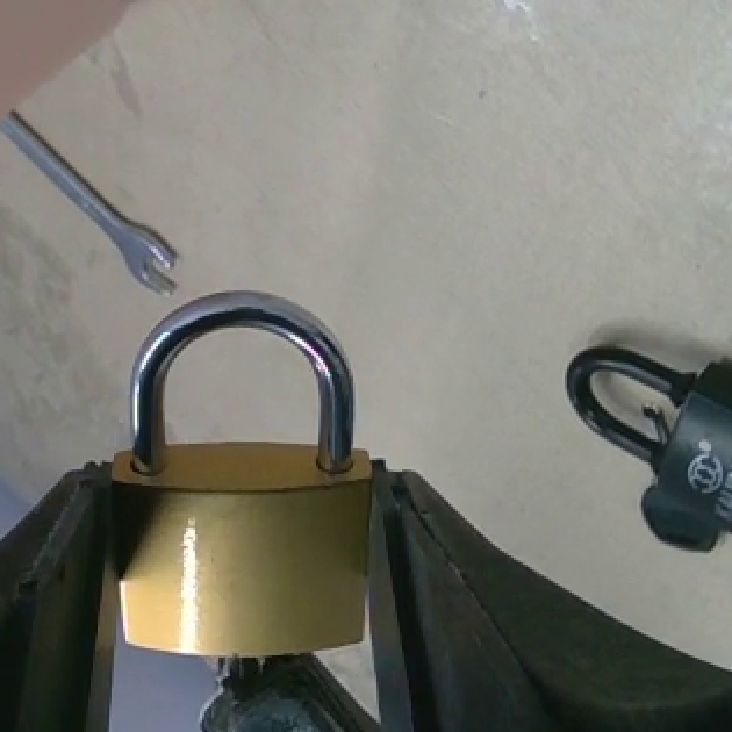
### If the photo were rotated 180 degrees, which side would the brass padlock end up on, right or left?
Right.

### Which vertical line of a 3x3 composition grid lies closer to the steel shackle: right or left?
Left.

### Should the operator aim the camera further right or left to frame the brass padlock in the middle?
Left.

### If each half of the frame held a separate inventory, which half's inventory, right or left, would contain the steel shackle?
Left.

